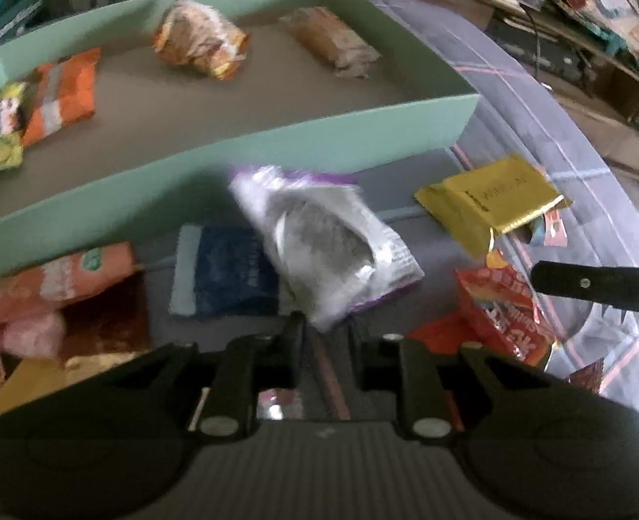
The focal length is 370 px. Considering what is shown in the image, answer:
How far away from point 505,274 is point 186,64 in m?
0.290

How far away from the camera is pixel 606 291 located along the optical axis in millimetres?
123

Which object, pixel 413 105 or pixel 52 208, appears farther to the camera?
pixel 413 105

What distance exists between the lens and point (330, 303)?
145 millimetres

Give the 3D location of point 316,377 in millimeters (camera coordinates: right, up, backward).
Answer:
(-1, -60, -179)

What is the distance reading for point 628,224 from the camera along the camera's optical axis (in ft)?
0.942

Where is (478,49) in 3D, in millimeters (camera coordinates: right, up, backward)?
(223, 289, -406)

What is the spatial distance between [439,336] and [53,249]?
22.0 centimetres

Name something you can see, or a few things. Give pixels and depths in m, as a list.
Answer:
- black bar (623,289): 0.114 m

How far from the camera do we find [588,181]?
304 millimetres

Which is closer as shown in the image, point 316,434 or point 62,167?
point 316,434

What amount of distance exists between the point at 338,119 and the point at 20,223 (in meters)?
0.181

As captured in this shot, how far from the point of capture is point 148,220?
0.609 feet

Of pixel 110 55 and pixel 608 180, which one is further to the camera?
pixel 608 180

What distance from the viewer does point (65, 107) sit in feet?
0.699

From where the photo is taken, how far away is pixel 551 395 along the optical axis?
0.204ft

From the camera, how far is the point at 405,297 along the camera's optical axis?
0.208 metres

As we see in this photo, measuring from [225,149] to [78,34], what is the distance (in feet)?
0.834
